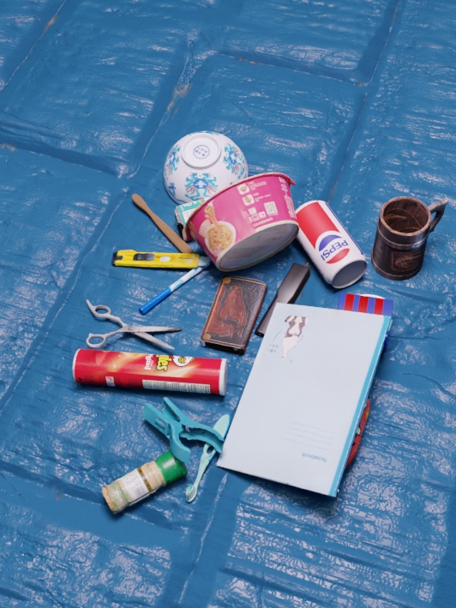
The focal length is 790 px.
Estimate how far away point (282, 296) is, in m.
1.182
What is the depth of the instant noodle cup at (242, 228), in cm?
118.3
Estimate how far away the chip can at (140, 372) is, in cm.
111.7
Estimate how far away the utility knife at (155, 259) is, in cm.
124.1
